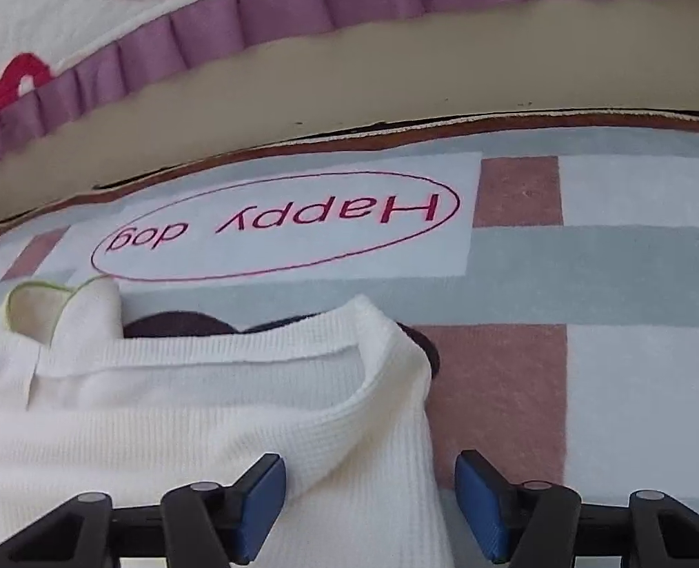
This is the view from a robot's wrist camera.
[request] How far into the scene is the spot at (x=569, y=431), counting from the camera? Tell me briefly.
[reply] Along the camera's viewing axis, the spot at (x=569, y=431) is 15.8 cm out.
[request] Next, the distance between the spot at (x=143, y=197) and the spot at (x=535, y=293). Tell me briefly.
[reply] Taking depth into account, the spot at (x=143, y=197) and the spot at (x=535, y=293) are 33.8 cm apart.
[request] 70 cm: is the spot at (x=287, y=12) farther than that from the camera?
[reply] No.
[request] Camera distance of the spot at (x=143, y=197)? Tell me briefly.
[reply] The estimated depth of the spot at (x=143, y=197) from the camera is 41.1 cm.
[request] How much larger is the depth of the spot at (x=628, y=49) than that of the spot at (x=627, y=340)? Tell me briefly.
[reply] The spot at (x=628, y=49) is farther from the camera than the spot at (x=627, y=340) by 8.5 cm.
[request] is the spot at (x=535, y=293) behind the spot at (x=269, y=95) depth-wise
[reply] No.
